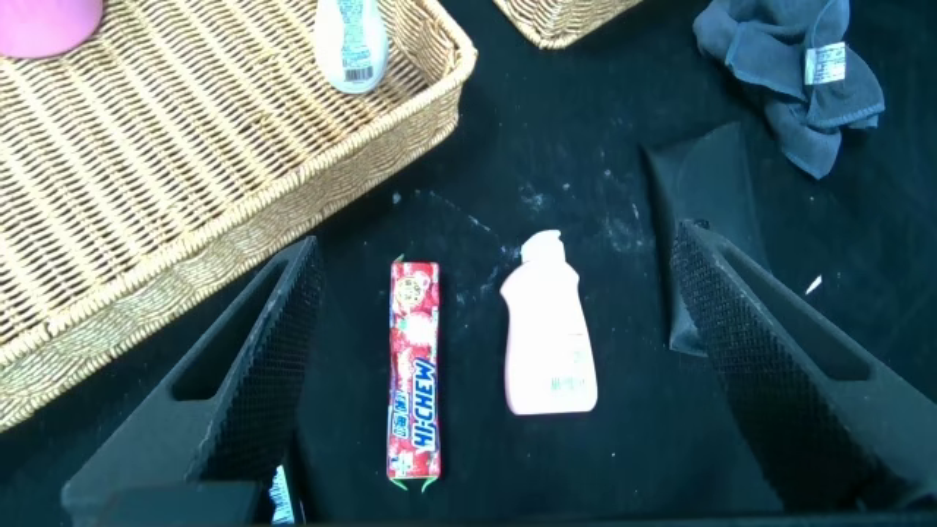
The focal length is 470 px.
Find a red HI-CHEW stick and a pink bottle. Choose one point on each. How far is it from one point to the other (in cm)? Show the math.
Red HI-CHEW stick: pixel (415, 458), depth ≈ 26.2 cm
Pink bottle: pixel (551, 387), depth ≈ 27.3 cm
Gap in the image plane ≈ 8.6 cm
Depth gap = 27.3 - 26.2 = 1.1 cm
Distance = √(gap in the image plane² + depth gap²) = √(8.6² + 1.1²) = 8.7 cm
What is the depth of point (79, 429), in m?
0.257
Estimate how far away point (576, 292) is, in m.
0.301
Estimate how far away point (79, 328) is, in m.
0.225
